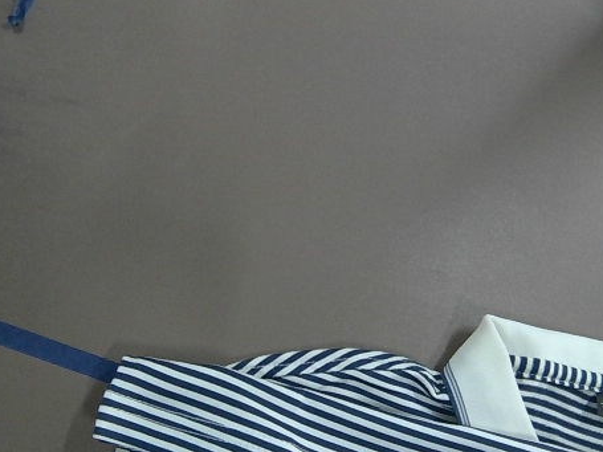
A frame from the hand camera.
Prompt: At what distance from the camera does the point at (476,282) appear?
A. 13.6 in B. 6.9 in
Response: A.

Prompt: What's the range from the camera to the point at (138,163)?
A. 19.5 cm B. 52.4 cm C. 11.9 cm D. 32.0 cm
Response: D.

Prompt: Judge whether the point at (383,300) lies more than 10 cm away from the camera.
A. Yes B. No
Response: A.

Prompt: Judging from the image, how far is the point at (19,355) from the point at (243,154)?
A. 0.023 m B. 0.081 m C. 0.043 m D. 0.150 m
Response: D.

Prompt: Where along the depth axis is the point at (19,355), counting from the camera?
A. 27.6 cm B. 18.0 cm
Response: A.

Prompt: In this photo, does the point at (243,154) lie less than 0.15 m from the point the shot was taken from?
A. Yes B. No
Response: B.

